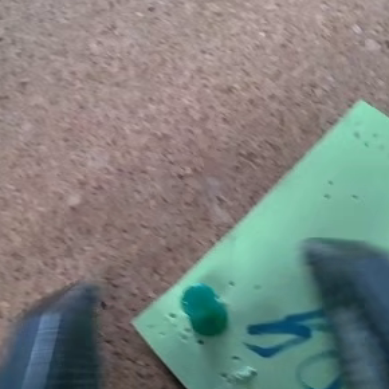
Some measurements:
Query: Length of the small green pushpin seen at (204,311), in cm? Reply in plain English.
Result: That's around 1.3 cm.
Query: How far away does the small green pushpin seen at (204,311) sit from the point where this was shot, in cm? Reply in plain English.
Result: The camera is 10.9 cm from the small green pushpin seen at (204,311).
